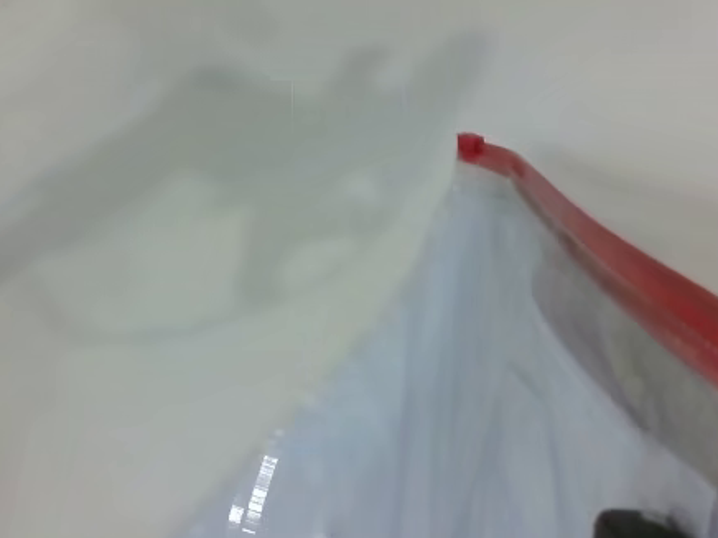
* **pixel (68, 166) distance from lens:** 0.567 m
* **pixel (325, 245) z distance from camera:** 0.435 m
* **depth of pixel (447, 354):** 0.366 m
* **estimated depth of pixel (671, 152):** 0.378 m
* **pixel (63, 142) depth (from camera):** 0.584 m
